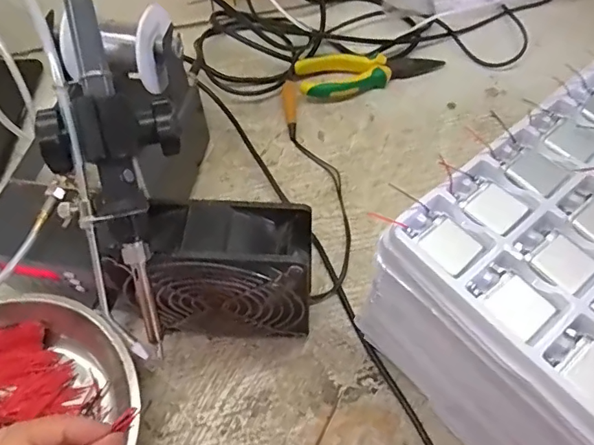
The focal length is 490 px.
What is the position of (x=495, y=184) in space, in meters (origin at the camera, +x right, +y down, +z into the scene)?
(0.115, -0.022, 0.285)

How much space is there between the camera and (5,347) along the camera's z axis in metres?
0.360

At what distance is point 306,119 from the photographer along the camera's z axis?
48.5cm

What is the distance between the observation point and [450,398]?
29.4cm

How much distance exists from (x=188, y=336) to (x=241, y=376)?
5.2cm

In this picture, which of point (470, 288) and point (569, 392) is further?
point (470, 288)

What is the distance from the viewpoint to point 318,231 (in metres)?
0.418

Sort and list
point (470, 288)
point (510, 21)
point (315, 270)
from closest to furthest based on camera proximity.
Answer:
point (470, 288) → point (315, 270) → point (510, 21)

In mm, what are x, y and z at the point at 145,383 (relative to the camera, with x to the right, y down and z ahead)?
(-110, 117, 356)

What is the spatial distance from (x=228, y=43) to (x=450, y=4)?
260mm

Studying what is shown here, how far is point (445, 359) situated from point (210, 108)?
33.4 cm

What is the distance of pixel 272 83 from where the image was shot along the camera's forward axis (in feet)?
1.658

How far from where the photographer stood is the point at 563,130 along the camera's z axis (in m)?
0.307

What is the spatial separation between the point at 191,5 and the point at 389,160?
28.8 cm

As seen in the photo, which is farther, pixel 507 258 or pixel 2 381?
pixel 2 381

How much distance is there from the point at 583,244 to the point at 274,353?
216mm

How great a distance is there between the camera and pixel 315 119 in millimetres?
485

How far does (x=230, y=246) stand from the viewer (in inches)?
10.93

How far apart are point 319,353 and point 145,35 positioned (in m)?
0.266

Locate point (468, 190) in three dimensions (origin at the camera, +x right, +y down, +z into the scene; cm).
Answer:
(10.0, -1.9, 28.5)

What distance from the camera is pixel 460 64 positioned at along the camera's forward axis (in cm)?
51.4

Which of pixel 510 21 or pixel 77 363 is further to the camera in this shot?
pixel 510 21

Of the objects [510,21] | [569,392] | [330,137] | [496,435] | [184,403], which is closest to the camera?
[569,392]
